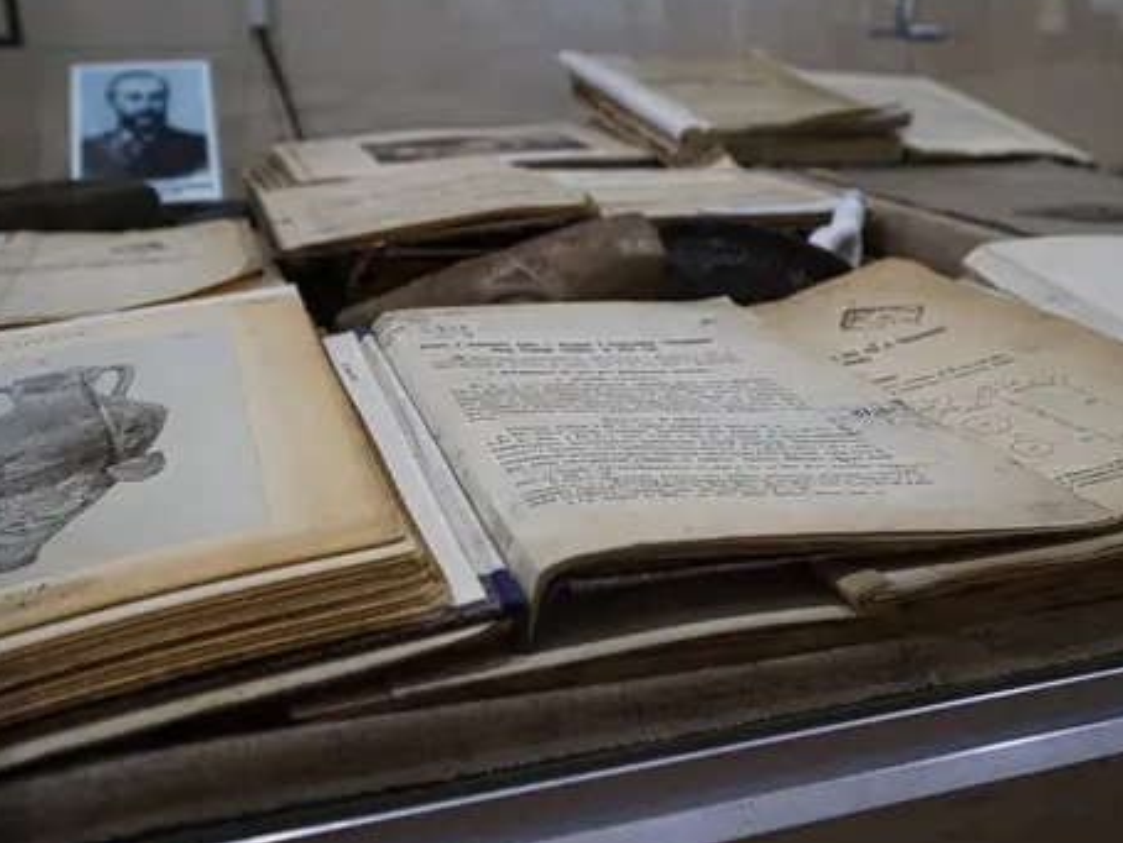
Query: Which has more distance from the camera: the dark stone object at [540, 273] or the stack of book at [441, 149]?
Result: stack of book
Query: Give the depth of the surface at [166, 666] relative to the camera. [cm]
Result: 55.7
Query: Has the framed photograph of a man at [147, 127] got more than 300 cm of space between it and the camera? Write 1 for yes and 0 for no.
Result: 0
